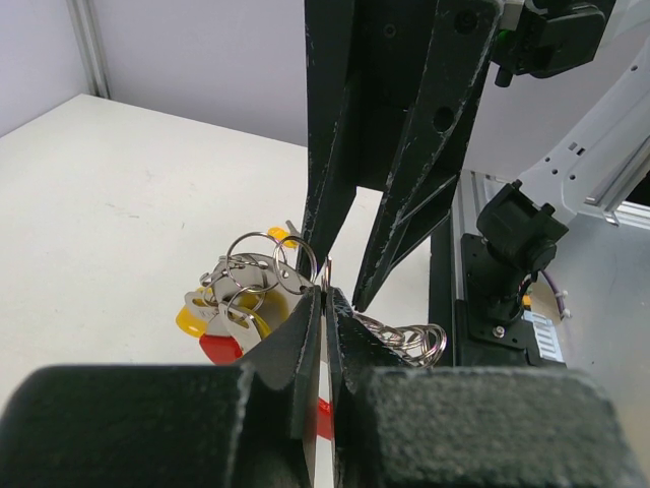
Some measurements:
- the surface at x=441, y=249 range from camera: 60.0 centimeters.
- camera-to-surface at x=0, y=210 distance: 51.3 centimeters.
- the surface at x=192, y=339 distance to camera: 42.3 centimeters.
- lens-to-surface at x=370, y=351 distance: 8.8 centimeters.
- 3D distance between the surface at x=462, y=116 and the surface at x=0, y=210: 59.3 centimeters.
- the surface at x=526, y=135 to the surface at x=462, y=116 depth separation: 53.6 centimeters.
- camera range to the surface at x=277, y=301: 16.9 centimeters.
